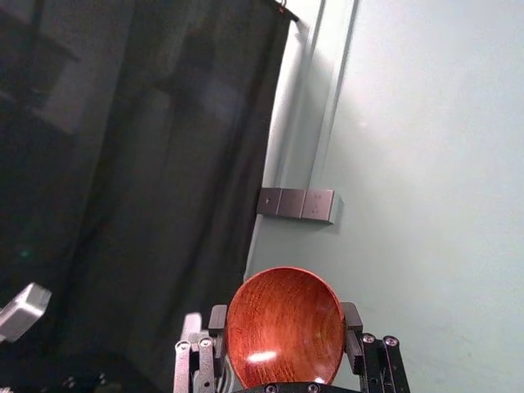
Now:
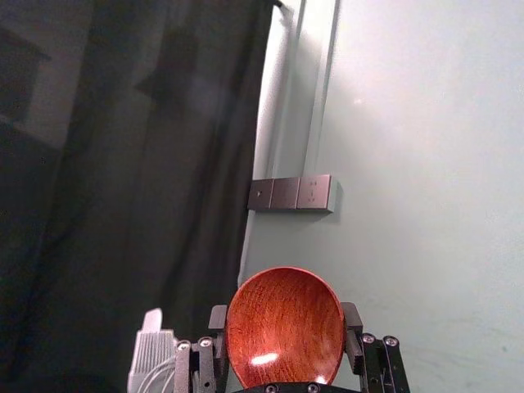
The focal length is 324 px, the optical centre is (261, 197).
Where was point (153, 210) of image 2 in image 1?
[172, 211]
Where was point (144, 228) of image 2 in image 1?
[163, 228]
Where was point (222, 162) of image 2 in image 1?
[235, 169]
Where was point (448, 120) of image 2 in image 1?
[441, 151]
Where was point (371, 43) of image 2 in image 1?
[379, 70]
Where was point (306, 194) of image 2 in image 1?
[311, 206]
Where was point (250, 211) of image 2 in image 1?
[259, 215]
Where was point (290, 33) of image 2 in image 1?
[304, 49]
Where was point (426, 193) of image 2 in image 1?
[417, 215]
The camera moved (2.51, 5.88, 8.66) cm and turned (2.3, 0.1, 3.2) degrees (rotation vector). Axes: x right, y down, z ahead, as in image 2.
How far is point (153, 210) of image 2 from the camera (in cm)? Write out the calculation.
In image 1: (172, 211)
Lens distortion: small
With the camera's turn undone = (172, 211) rotated by (-2.3, -0.1, -3.2) degrees = (172, 229)
Shift in x = 172 − 153 = 19 px
Pixels from centre = 172 − 261 = -89 px
Depth = (focal length × move right − pixels from centre × move ahead) / shift = (324 × 2.51 − (-89) × 8.66) / 19 = (813.24 − (-770.74)) / 19 = 1583.98 / 19 = 83.4 cm
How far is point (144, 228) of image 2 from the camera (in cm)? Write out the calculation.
In image 1: (163, 228)
Lens distortion: small
With the camera's turn undone = (163, 228) rotated by (-2.3, -0.1, -3.2) degrees = (164, 247)
Shift in x = 164 − 144 = 20 px
Pixels from centre = 164 − 261 = -97 px
Depth = (focal length × move right − pixels from centre × move ahead) / shift = (324 × 2.51 − (-97) × 8.66) / 20 = (813.24 − (-840.02)) / 20 = 1653.26 / 20 = 82.7 cm
